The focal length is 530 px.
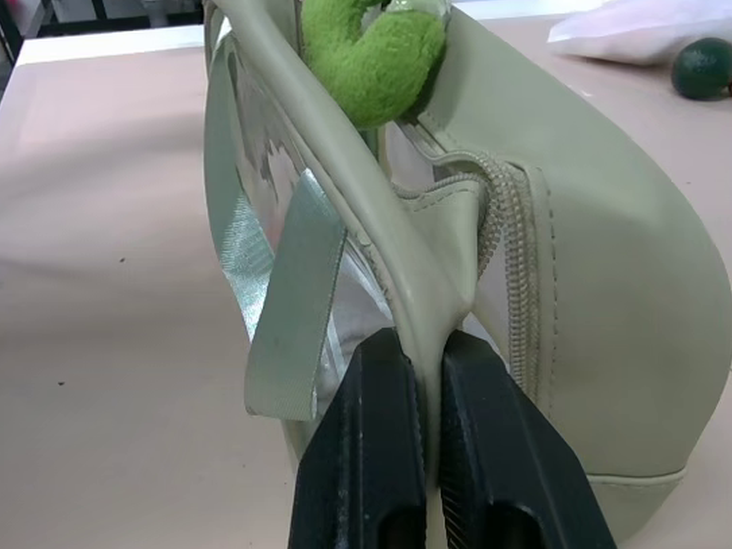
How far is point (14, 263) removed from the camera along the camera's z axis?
0.322 metres

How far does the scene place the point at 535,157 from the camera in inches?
4.22

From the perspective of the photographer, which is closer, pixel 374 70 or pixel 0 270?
pixel 374 70

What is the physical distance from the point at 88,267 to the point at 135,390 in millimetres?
110

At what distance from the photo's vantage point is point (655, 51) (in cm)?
59.1

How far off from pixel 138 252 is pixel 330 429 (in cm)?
29.7

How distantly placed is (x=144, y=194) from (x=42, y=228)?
0.070 m

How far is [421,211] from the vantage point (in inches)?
3.99

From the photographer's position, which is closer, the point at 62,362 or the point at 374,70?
the point at 374,70

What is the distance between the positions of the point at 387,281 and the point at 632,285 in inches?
2.10

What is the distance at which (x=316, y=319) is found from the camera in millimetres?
121

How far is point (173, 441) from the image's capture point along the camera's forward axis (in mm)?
224

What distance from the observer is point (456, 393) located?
7.0 centimetres

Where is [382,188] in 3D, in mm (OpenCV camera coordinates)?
(3, -16, 97)

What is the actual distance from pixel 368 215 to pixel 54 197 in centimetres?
37.0

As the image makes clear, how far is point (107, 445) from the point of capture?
0.732 ft

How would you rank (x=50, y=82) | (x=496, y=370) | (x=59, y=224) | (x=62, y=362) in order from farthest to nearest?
(x=50, y=82) > (x=59, y=224) > (x=62, y=362) > (x=496, y=370)

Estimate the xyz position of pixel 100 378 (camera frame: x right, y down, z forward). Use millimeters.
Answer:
(-127, 50, 252)

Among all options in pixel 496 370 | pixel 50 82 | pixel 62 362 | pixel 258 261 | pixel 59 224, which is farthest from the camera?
pixel 50 82

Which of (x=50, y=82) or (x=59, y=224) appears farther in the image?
(x=50, y=82)

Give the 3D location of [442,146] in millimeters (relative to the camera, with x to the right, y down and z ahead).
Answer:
(17, -28, 119)

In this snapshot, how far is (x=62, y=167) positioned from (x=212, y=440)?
0.303m

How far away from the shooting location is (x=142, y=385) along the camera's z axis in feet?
0.816
